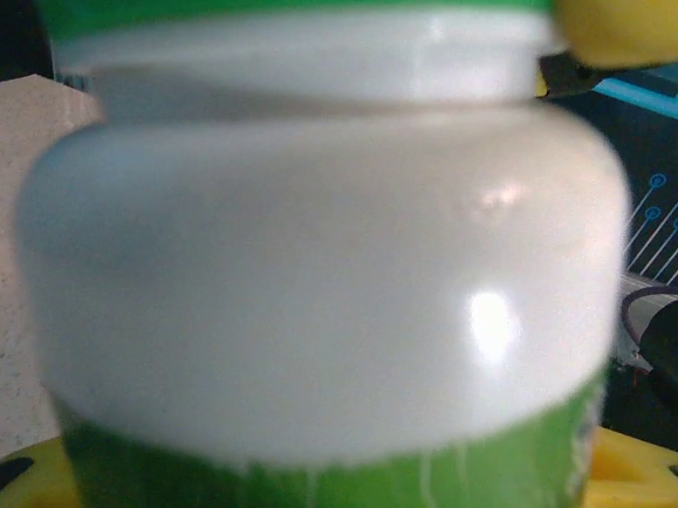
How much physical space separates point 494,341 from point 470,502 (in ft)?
0.053

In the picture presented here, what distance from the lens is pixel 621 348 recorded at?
0.456m

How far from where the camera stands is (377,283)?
0.043m

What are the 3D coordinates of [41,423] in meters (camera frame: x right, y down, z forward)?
(-0.173, 0.098, 0.264)

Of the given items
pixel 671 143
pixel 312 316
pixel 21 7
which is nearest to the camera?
pixel 312 316

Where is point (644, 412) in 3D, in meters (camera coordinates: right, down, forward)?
(0.221, 0.115, 0.326)

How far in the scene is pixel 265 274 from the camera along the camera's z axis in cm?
4.3

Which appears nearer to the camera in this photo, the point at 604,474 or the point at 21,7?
the point at 604,474

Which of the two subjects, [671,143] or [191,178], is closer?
[191,178]

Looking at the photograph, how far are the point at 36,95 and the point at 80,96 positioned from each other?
5.0cm

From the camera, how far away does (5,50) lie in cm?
58.3

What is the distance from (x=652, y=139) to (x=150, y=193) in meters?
0.621

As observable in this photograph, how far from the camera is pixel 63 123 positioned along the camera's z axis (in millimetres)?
546

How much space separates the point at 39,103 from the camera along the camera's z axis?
0.570 metres

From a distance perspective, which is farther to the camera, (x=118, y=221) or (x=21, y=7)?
(x=21, y=7)

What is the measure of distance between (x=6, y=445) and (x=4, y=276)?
0.144 metres

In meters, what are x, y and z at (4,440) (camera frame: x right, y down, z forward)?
(-0.185, 0.103, 0.251)

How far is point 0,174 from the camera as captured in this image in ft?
1.432

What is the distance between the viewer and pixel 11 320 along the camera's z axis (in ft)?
1.025

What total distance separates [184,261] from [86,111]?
653mm

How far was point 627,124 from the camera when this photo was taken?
0.518 m

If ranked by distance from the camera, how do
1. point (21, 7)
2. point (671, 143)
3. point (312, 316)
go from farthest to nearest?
1. point (21, 7)
2. point (671, 143)
3. point (312, 316)
